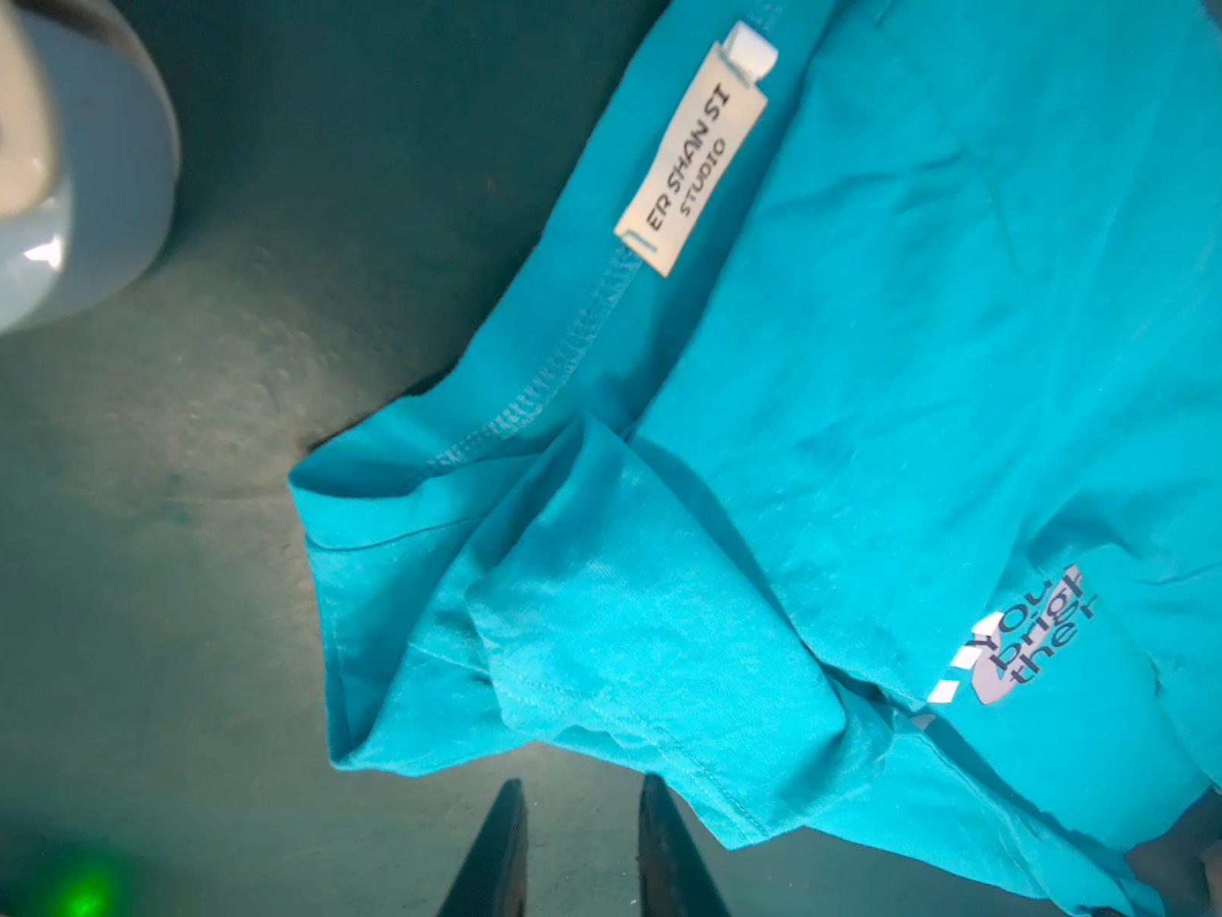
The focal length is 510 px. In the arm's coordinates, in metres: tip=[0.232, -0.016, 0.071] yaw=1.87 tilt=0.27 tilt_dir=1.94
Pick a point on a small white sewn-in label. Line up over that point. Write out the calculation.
Small white sewn-in label: at (721, 106)
Where the gripper would land: (544, 636)
Gap right in the picture: about 0.046 m
Gap up in the picture: about 0.105 m
Picture right, in the arm's axes = (cos(yaw), sin(yaw)) = (cos(1.87), sin(1.87)) = (-0.295, 0.956)
Picture up, in the arm's axes = (-sin(yaw), cos(yaw)) = (-0.956, -0.295)
Move = gap right * picture right + gap up * picture up = 0.046 * (-0.295, 0.956) + 0.105 * (-0.956, -0.295) = (-0.114, 0.013) m
New position = tip + move = (0.232, -0.016) + (-0.114, 0.013) = (0.118, -0.003) m
Distance to move = sqrt((-0.114)^2 + 0.013^2) = 0.115 m
Lined up before the move (within 0.02 m)? 0.115 >= 0.02, so no
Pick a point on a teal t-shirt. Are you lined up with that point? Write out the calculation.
Teal t-shirt: at (848, 526)
Where the gripper would land: (544, 636)
Gap right in the picture: about 0.095 m
Gap up in the picture: about 0.008 m
Picture right, in the arm's axes = (cos(yaw), sin(yaw)) = (cos(1.87), sin(1.87)) = (-0.295, 0.956)
Picture up, in the arm's axes = (-sin(yaw), cos(yaw)) = (-0.956, -0.295)
Move = gap right * picture right + gap up * picture up = 0.095 * (-0.295, 0.956) + 0.008 * (-0.956, -0.295) = (-0.036, 0.088) m
New position = tip + move = (0.232, -0.016) + (-0.036, 0.088) = (0.196, 0.072) m
Distance to move = sqrt((-0.036)^2 + 0.088^2) = 0.095 m
Lined up (within 0.02 m)? 0.095 >= 0.02, so no
